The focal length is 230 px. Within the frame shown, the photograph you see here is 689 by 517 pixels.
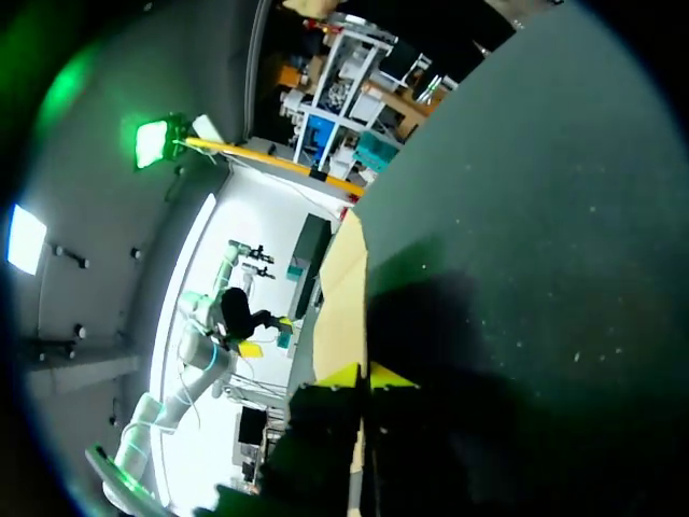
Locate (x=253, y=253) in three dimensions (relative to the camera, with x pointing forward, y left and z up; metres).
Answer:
(1.462, 0.752, 0.164)

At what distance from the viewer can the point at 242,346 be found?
32.2 cm

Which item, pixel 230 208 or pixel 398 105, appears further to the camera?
pixel 230 208

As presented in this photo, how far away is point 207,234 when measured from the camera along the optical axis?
283.1 centimetres

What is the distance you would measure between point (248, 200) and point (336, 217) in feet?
4.99

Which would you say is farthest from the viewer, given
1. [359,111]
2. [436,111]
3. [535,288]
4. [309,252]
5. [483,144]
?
[359,111]

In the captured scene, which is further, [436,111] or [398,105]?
[398,105]

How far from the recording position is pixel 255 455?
2.20 metres

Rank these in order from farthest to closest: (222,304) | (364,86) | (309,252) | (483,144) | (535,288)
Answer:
(364,86) > (309,252) > (222,304) > (483,144) > (535,288)

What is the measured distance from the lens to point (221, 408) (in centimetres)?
239.8

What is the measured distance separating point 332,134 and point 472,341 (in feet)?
10.02

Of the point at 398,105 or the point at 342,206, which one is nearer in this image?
the point at 398,105

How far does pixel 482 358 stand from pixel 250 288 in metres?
2.42

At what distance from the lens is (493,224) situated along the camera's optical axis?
0.12 meters

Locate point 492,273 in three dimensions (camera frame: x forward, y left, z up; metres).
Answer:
(0.113, -0.076, 0.002)

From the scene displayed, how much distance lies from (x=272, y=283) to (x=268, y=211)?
115.3 cm

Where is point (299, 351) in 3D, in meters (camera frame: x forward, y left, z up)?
(0.658, 0.187, -0.232)

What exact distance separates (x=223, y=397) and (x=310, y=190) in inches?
137.14

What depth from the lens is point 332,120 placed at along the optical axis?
2.26m

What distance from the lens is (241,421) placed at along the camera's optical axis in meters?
1.45

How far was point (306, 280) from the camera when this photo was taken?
137.2cm

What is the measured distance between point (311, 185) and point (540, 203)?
3.68 metres

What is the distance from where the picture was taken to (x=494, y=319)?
0.333ft
